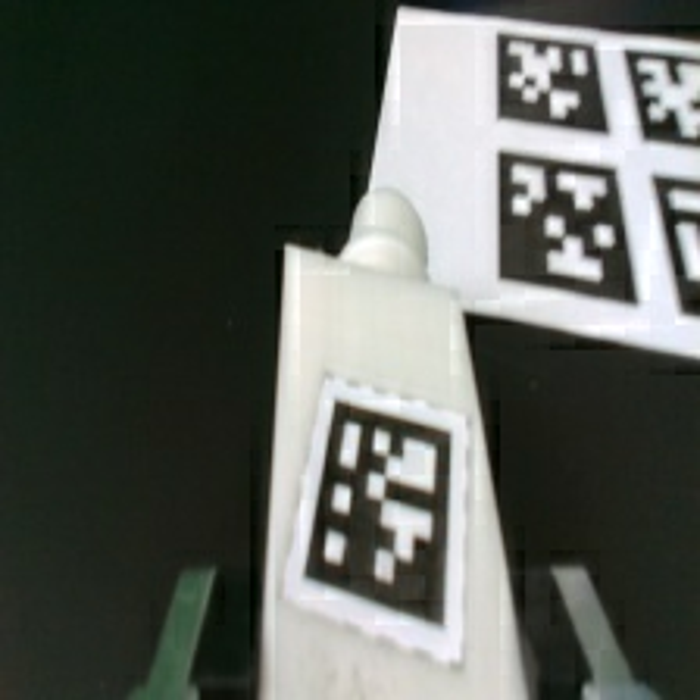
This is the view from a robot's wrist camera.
What depth does the camera see the surface at 523,42 at?
25.3 cm
Given the surface at 223,251 and the surface at 601,523, return the one farther from the camera.
the surface at 223,251
Work out how much farther the marker board at 464,142 lies from the camera than the surface at 207,304 does.
4.0 cm
Give the depth of the dark desk at 126,251 relative to the camera.
19.0 cm
Hey, which is nearer the camera, the surface at 376,57 or the surface at 432,276?
the surface at 432,276
